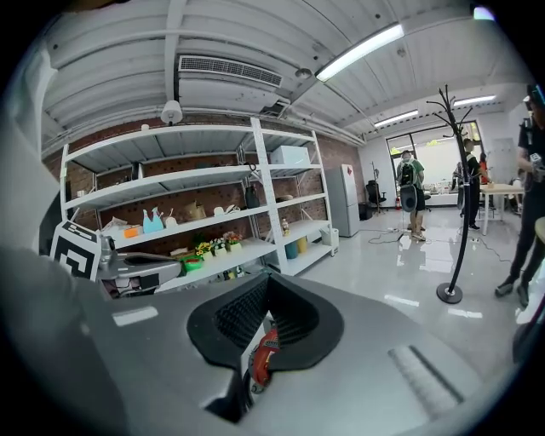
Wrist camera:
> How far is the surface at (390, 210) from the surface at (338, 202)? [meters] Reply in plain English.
My estimate is 2.9 m.
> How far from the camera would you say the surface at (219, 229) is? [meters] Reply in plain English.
Looks like 1.5 m.
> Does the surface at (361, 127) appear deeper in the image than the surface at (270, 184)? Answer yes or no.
yes
